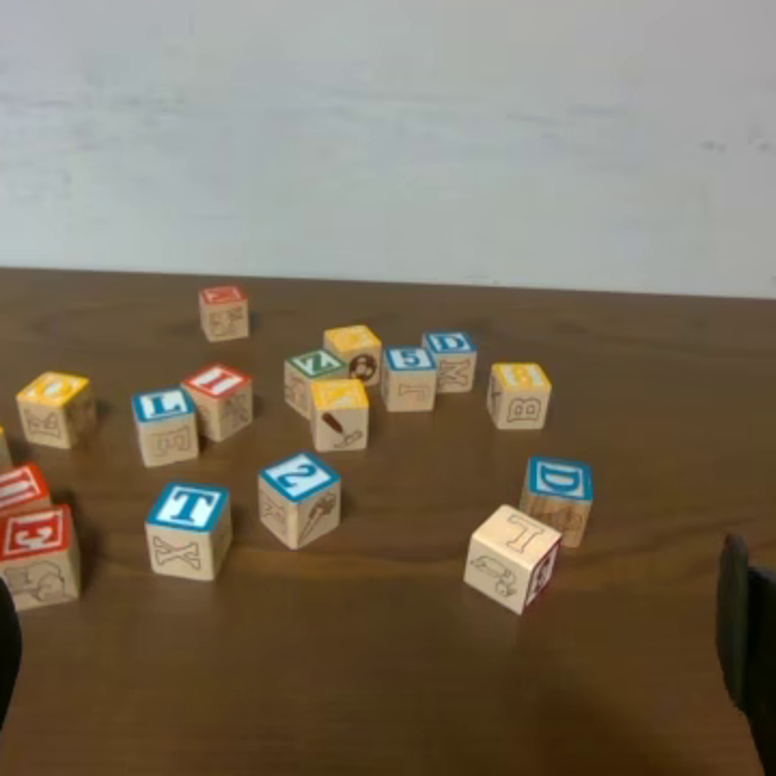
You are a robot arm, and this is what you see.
<question>Once the picture is rotated 180 degrees, which would have the larger top-origin y pixel value, the yellow-faced cube at (54, 399) or the ball block at (188, 529)?</question>
<answer>the yellow-faced cube</answer>
<question>If paper is unrolled rightward across the image from beyond both, which of the ball block at (188, 529) or the yellow-faced cube at (54, 399) vanishes under it first?</question>
<answer>the yellow-faced cube</answer>
<question>Trimming a strip off just one side edge, which side, right or left, would you crop to cut out the ball block at (188, 529) but keep the yellow-faced cube at (54, 399)?</question>
<answer>right</answer>
